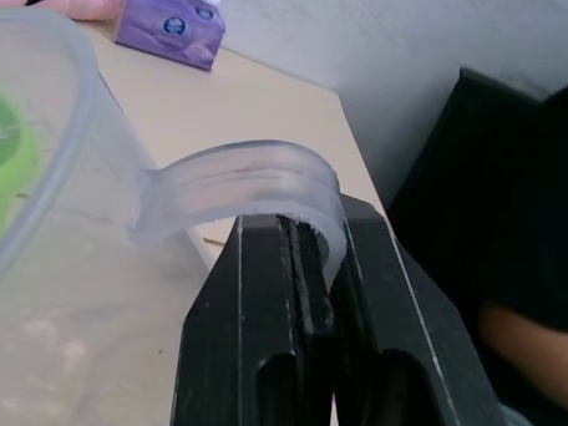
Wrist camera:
[INFO] the point at column 554, row 343/the point at column 411, row 288 farther from lens: the point at column 554, row 343
[INFO] point-to-point distance the point at column 480, row 381–the point at column 257, row 234: 35 mm
[INFO] depth of the point at column 480, row 381: 61 mm
[INFO] the point at column 238, row 280 camera depth: 63 mm
[INFO] the point at column 257, row 234 distance from viewpoint: 69 mm
